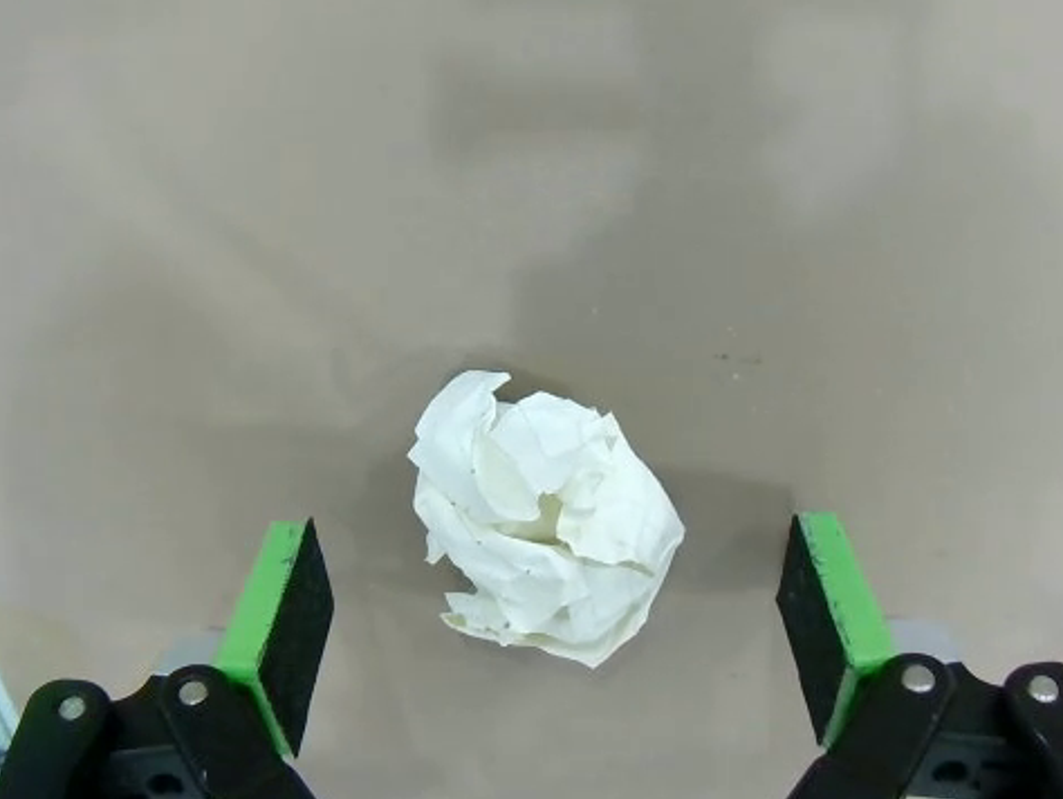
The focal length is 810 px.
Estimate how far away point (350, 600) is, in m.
0.163
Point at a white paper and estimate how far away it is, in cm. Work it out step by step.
Position in the image: (534, 494)
Edge pixels: (418, 478), (665, 572)
Size in the image = √((665 - 418)² + (572 - 478)²) = 264 px
Physical size ≈ 4.3 cm
Distance = focal length · physical size / size in the image = 810 · 4.3 / 264 = 13.2 cm
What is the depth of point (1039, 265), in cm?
13.0
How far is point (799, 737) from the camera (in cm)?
16.1
